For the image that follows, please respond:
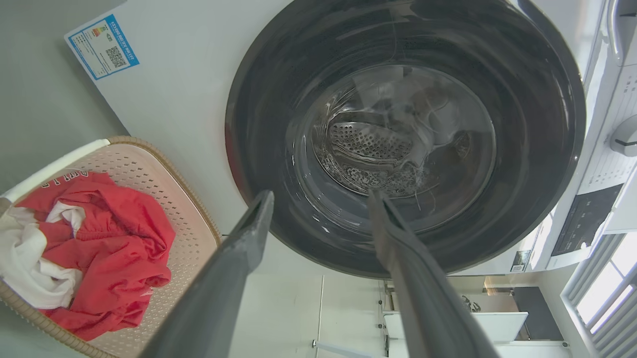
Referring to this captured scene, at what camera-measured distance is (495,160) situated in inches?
12.36

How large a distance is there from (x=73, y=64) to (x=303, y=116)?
39.2cm

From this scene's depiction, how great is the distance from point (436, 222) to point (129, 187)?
1.651ft

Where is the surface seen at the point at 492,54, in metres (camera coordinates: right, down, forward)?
(0.188, -0.148, 0.256)

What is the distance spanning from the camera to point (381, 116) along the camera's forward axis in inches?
13.86

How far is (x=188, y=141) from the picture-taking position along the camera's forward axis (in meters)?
0.40

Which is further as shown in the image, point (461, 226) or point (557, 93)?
point (461, 226)

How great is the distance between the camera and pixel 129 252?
34.2cm

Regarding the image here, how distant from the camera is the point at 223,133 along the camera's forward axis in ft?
1.23

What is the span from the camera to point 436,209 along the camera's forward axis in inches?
15.79

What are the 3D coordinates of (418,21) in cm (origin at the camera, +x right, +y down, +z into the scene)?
(10.5, -17.9, 25.2)

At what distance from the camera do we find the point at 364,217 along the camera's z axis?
471 mm

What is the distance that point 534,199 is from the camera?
1.022 feet

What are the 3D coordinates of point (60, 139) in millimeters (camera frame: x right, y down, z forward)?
(-409, -81, 362)

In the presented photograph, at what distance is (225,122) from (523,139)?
1.253 ft

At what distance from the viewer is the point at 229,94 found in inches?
12.55

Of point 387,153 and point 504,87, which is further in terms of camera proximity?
point 387,153

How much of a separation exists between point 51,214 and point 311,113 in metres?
0.38

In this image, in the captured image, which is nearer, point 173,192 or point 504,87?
point 504,87

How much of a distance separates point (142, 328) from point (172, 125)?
0.34 metres

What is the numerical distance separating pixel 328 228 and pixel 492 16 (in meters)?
0.38
